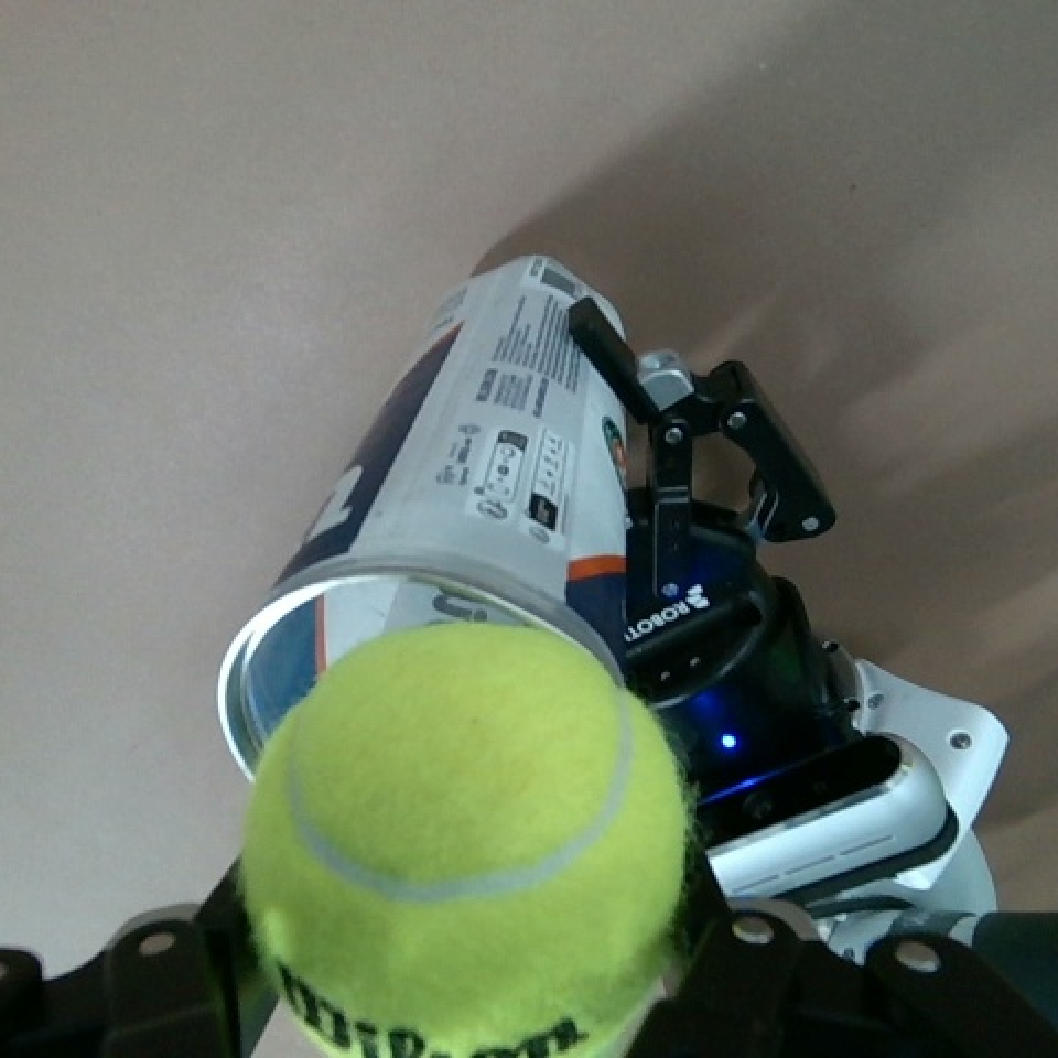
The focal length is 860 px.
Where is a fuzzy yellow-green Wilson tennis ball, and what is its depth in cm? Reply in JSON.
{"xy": [463, 865], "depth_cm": 10.9}
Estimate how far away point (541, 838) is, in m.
0.111
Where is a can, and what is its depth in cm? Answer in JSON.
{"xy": [477, 505], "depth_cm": 16.2}
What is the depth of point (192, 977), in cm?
10.2
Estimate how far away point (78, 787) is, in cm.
54.3
